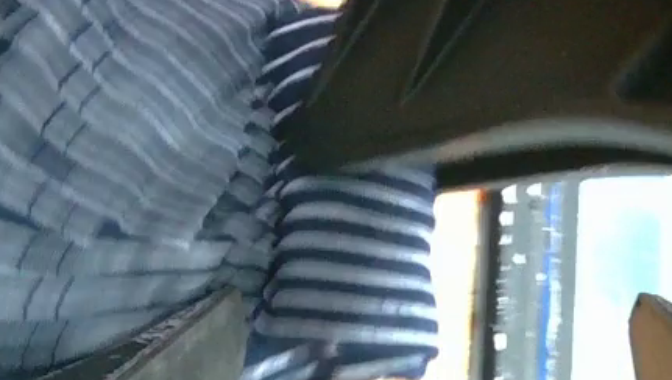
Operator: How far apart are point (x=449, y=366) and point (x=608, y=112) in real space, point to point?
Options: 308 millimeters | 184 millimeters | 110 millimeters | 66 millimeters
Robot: 184 millimeters
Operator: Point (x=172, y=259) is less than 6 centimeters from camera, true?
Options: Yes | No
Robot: No
